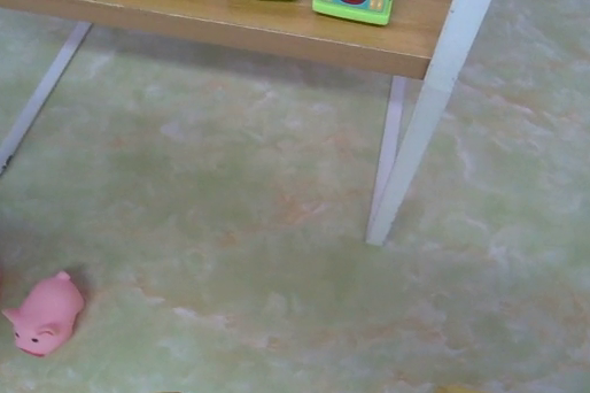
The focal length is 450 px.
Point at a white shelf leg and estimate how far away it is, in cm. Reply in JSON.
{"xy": [417, 139], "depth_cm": 20.3}
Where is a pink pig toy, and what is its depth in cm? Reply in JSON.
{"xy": [44, 320], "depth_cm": 25.6}
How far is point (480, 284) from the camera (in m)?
0.303
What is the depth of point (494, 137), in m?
0.360
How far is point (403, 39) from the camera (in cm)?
17.2
